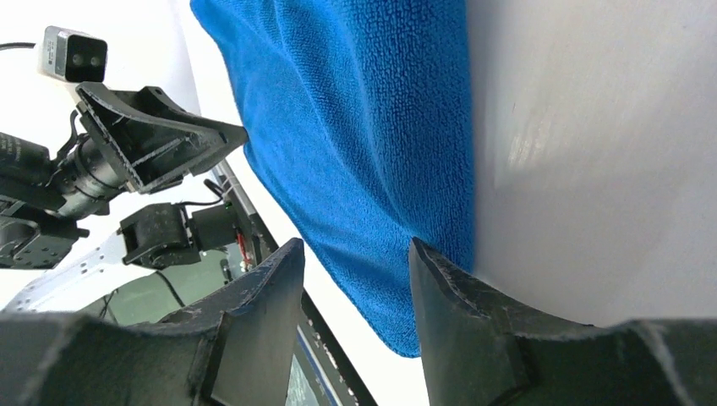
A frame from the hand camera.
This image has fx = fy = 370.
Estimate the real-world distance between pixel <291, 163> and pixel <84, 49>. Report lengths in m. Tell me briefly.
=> A string stretched from pixel <291, 163> to pixel <84, 49> would measure 0.253 m.
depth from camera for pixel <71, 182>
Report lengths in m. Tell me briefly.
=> From where the picture was taken, pixel <71, 182> is about 0.340 m away.
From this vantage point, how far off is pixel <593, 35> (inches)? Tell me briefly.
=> Relative to the camera, pixel <593, 35> sits at a depth of 3.0 in.
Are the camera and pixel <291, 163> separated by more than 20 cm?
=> yes
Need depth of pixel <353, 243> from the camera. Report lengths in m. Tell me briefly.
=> The distance between the lens and pixel <353, 243> is 0.188 m.
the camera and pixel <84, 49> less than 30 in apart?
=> yes
